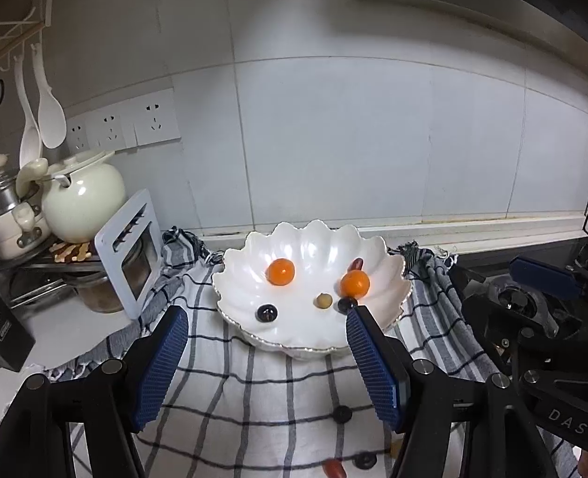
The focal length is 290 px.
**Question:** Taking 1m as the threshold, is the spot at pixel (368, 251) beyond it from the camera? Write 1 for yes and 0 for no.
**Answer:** 0

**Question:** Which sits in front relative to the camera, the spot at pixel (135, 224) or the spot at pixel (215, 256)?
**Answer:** the spot at pixel (135, 224)

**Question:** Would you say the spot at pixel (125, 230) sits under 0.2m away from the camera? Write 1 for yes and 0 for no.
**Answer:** 0

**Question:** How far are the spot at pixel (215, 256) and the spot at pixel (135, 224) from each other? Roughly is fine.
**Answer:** 0.16m

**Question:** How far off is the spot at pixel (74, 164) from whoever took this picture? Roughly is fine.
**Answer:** 0.33m

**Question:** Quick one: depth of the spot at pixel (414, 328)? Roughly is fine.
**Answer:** 0.38m

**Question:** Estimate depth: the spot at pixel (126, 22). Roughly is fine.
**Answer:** 0.32m

